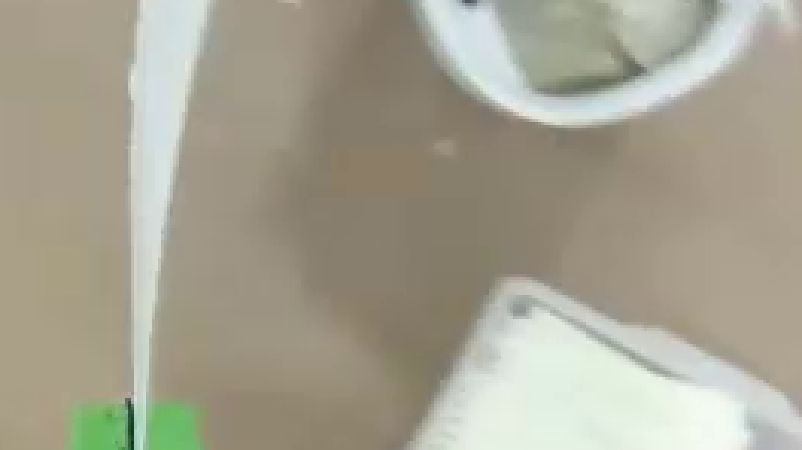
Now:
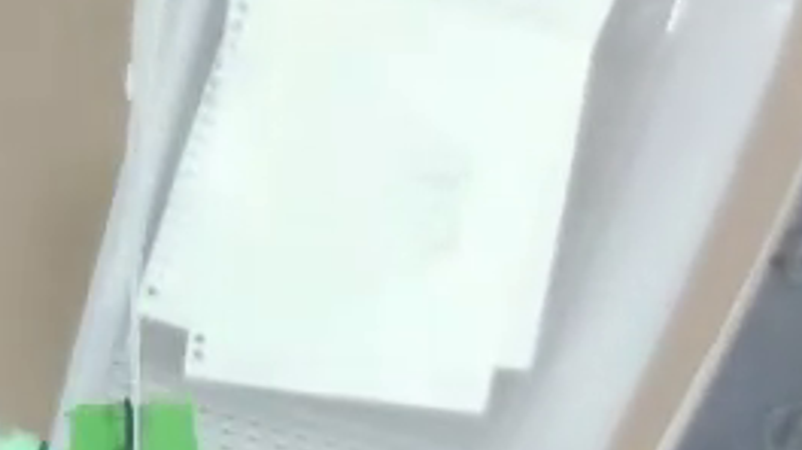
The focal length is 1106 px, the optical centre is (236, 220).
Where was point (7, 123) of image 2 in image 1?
out of view
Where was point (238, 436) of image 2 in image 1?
out of view
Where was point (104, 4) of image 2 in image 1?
[343, 412]
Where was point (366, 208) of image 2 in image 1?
out of view
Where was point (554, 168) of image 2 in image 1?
out of view
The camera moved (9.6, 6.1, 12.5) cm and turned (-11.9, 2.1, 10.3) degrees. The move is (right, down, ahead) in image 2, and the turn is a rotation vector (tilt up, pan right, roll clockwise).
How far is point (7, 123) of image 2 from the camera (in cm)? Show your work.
In image 1: out of view, so can't triangulate
Depth: about 47.1 cm
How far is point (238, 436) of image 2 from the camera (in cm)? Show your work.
In image 1: out of view, so can't triangulate
Depth: about 48.9 cm
